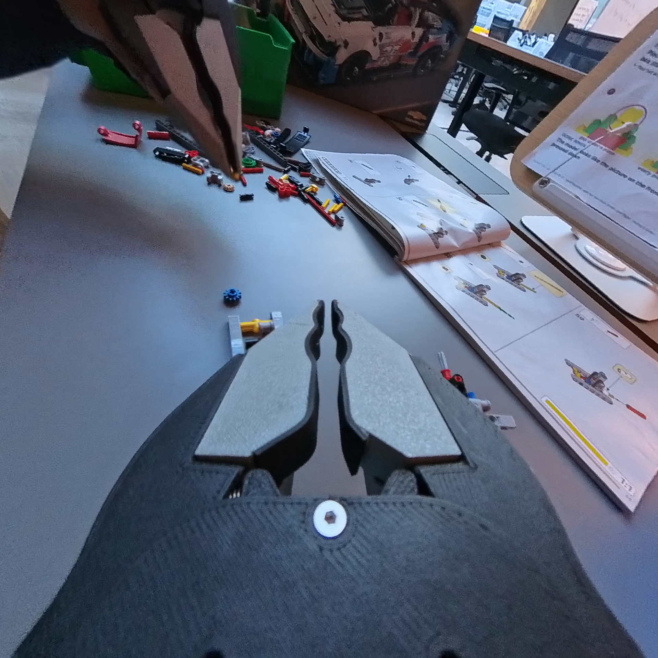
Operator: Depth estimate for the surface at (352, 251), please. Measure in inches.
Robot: Estimated at 12.0 inches.
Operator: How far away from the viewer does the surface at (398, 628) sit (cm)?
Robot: Approximately 3.8 centimetres.
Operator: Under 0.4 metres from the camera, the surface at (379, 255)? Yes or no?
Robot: Yes
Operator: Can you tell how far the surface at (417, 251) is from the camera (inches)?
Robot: 11.9 inches, roughly.
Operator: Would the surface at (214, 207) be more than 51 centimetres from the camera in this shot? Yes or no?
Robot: No
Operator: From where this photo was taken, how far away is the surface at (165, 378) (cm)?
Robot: Estimated at 17.6 centimetres.
